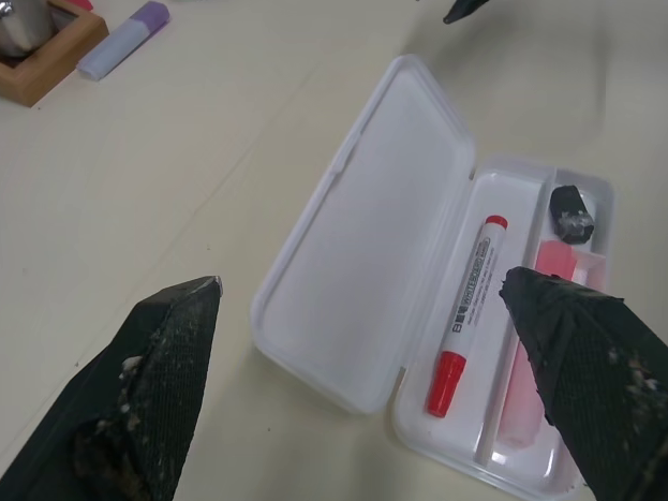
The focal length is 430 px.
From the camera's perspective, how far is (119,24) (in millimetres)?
465

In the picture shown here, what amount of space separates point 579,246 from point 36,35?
0.492 meters

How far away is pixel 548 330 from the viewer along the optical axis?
0.084 meters

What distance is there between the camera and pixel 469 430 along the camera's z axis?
211mm

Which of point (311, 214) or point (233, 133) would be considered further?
point (233, 133)

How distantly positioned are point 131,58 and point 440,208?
353 millimetres

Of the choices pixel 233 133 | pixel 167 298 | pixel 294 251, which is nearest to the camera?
pixel 167 298

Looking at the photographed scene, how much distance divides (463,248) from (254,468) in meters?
0.173

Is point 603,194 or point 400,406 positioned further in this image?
point 603,194

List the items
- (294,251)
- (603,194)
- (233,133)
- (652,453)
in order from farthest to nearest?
(233,133) → (603,194) → (294,251) → (652,453)

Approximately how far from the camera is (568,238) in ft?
0.865

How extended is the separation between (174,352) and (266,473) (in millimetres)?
159

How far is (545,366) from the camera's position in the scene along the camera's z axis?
84 millimetres

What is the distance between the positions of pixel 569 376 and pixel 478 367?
0.161 metres

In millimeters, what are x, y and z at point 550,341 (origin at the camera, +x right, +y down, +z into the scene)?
(42, 18, 83)

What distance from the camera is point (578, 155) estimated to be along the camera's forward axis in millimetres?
310

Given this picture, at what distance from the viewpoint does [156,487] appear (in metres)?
0.066

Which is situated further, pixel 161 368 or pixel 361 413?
pixel 361 413

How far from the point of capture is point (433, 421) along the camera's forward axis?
21.4 centimetres

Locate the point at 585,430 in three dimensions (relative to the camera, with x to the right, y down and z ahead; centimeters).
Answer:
(4.3, 3.1, 7.2)

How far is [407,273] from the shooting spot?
9.86 inches

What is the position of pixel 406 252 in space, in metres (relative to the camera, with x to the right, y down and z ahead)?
(0.042, 0.001, 0.249)
